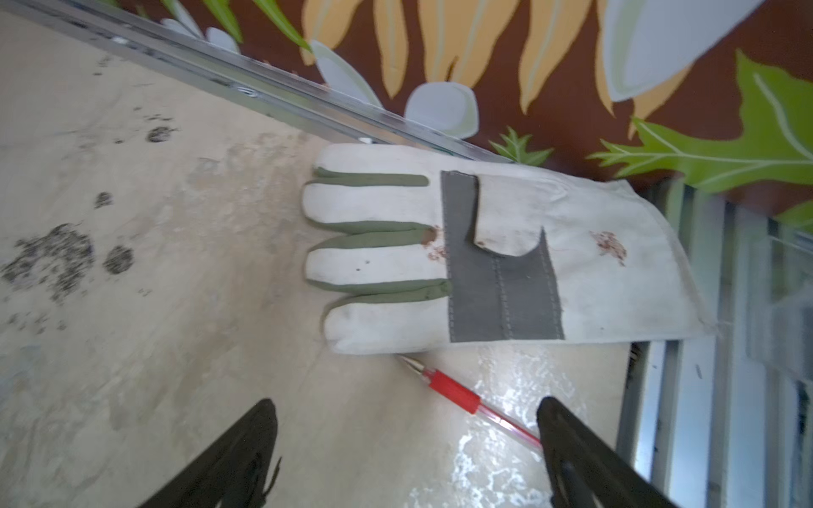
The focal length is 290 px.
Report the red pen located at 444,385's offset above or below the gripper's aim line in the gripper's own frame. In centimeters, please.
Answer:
down 5.0
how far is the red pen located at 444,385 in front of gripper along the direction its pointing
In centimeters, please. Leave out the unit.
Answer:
5.4
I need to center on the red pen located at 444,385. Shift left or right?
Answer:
right
